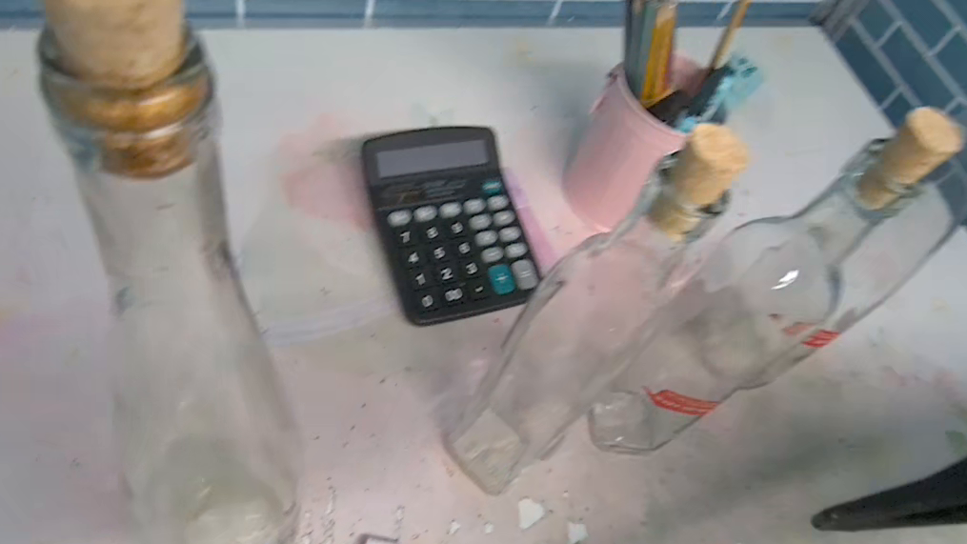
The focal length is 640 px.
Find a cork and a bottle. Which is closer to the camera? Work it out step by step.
Cork: at (929, 138), depth ≈ 24.9 cm
Bottle: at (567, 348), depth ≈ 29.4 cm
Depths: 24.9 < 29.4
Closer: cork
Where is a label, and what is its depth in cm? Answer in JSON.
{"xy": [669, 400], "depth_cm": 39.2}
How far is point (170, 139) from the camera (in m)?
0.110
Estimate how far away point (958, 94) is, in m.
0.743
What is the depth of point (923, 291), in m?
0.646
